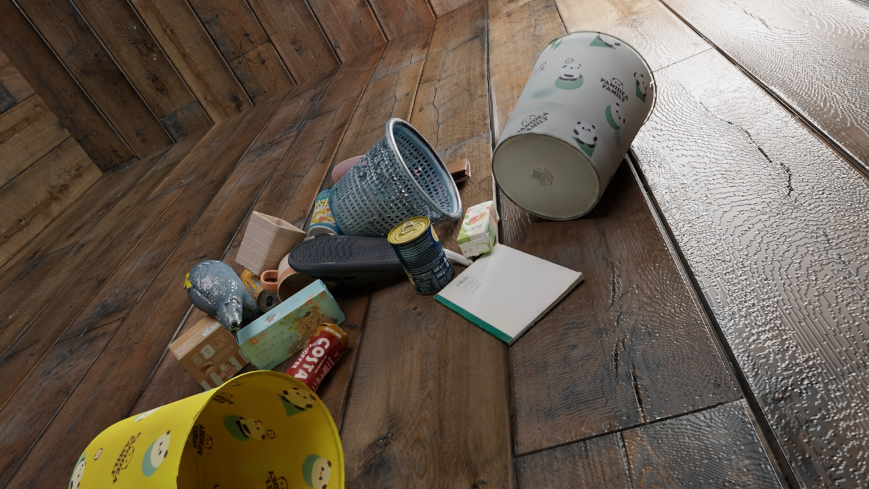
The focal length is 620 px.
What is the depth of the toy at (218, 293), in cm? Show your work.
Endpoints: (195, 264), (245, 325)
Actual span ≈ 14.5 cm
Span in the image = √((245 - 195)² + (325 - 264)²) = 79 px
Depth = focal length × actual span / span in the image = 620 × 14.5 / 79 = 113.8 cm
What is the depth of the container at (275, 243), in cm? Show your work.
Endpoints: (277, 217), (257, 275)
Actual span ≈ 12.4 cm
Span in the image = √((277 - 257)² + (275 - 217)²) = 61 px
Depth = focal length × actual span / span in the image = 620 × 12.4 / 61 = 126.0 cm
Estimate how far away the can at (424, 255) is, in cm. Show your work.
Endpoints: (403, 221), (441, 289)
Actual span ≈ 12.9 cm
Span in the image = √((441 - 403)² + (289 - 221)²) = 78 px
Depth = focal length × actual span / span in the image = 620 × 12.9 / 78 = 102.5 cm
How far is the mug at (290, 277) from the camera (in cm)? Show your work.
Endpoints: (260, 282), (314, 279)
Actual span ≈ 10.5 cm
Span in the image = √((314 - 260)² + (282 - 279)²) = 54 px
Depth = focal length × actual span / span in the image = 620 × 10.5 / 54 = 120.6 cm
